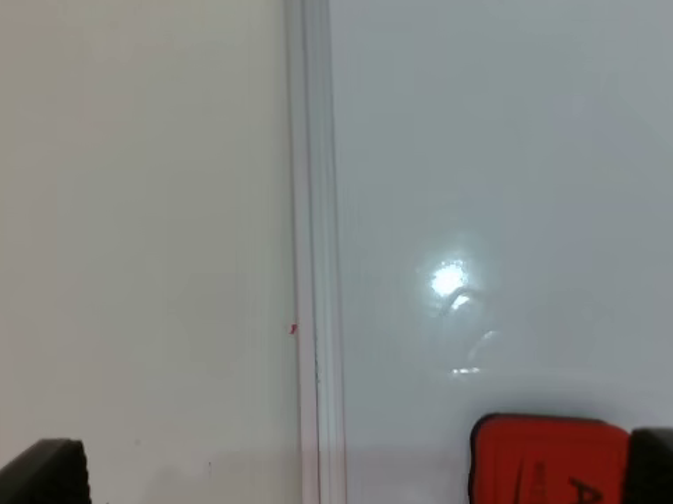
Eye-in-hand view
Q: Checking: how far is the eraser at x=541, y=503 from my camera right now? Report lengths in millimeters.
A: 302 millimeters
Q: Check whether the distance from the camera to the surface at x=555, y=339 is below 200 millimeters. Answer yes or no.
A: no
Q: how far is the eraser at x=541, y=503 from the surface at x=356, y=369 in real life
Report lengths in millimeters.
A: 81 millimeters
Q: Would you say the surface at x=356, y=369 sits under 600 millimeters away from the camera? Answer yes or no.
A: yes
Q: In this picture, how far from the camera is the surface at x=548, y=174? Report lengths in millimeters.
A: 333 millimeters
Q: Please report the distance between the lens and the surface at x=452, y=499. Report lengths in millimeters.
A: 320 millimeters
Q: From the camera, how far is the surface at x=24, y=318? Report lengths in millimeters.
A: 324 millimeters
